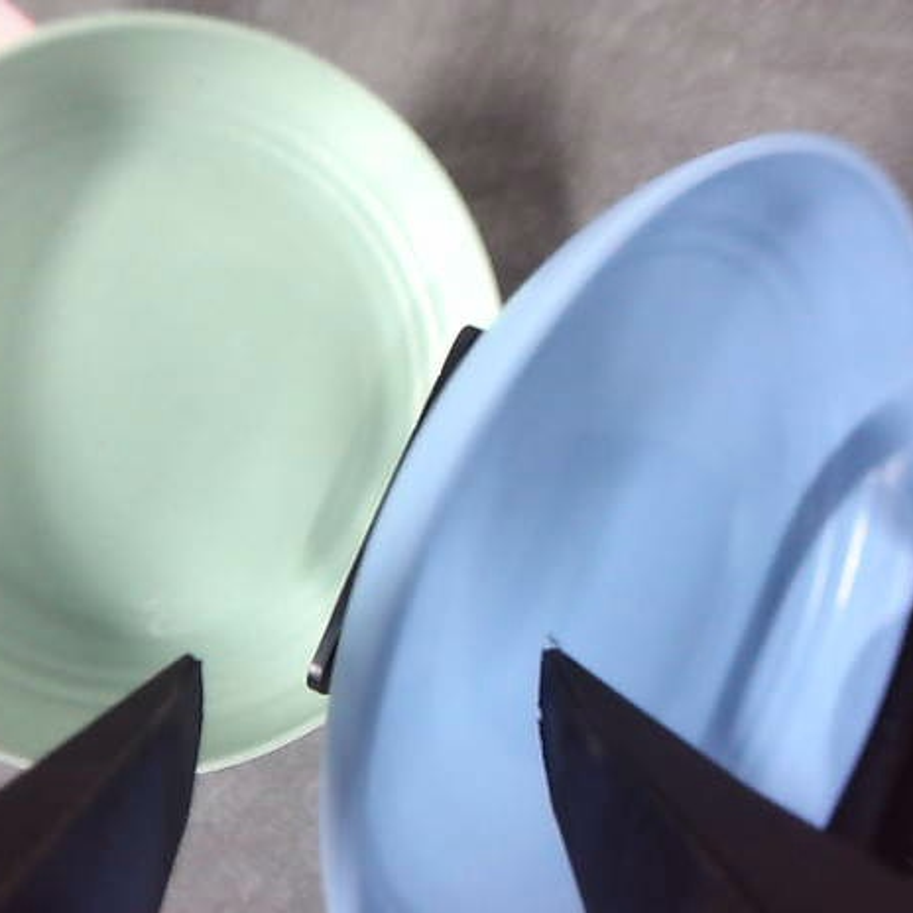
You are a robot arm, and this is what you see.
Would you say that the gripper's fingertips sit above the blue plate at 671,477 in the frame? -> no
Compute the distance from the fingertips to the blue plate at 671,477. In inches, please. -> 4.0
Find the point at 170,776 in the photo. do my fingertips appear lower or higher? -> higher
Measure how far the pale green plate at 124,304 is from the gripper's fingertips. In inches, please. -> 6.2
